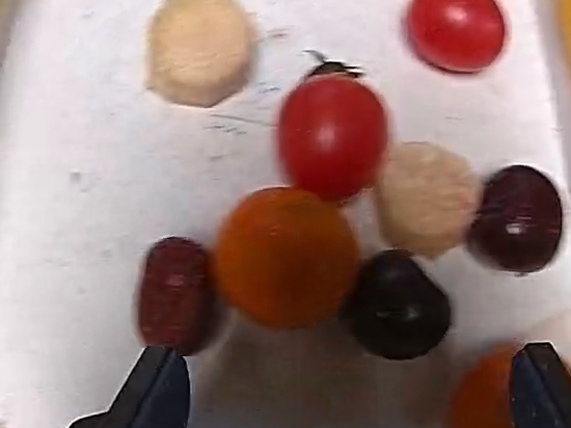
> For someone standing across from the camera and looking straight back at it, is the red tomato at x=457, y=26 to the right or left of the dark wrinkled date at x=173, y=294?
Left
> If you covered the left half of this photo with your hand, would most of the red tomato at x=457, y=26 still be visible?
Yes
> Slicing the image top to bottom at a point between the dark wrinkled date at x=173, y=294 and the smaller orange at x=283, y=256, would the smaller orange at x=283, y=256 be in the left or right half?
Right
